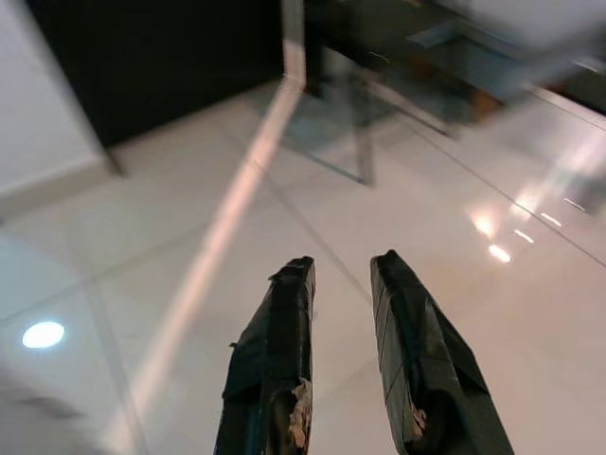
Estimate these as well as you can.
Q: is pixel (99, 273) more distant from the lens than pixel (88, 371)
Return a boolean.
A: true
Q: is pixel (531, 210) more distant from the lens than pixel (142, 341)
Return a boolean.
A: true
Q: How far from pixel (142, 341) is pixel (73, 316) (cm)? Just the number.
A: 19.6
